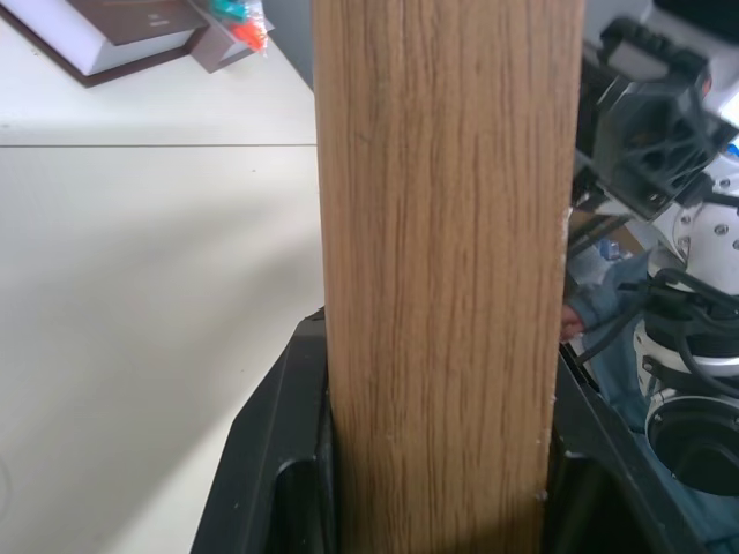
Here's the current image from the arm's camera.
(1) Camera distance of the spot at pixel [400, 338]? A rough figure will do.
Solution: Its depth is about 6 cm.
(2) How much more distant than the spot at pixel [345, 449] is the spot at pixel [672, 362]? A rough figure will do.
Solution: The spot at pixel [672, 362] is 21 cm farther back.
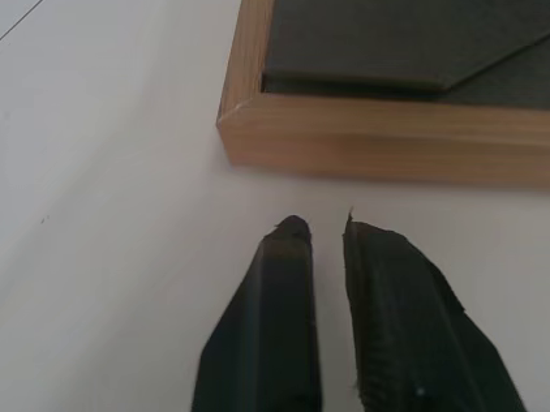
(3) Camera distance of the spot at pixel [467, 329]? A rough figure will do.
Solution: Its depth is about 7 cm.
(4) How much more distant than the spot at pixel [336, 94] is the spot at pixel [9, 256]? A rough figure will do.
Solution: The spot at pixel [9, 256] is 2 cm farther back.
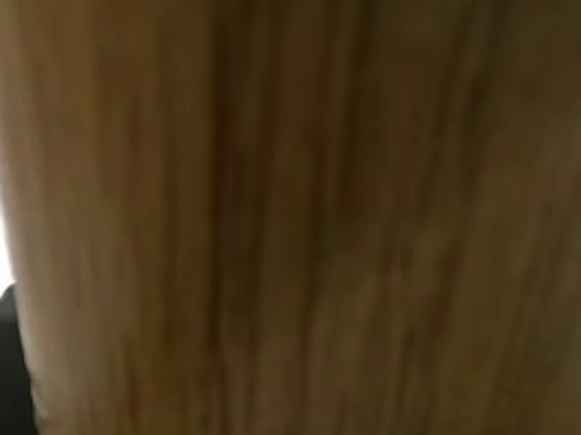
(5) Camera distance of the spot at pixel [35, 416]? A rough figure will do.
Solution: Its depth is about 6 cm.
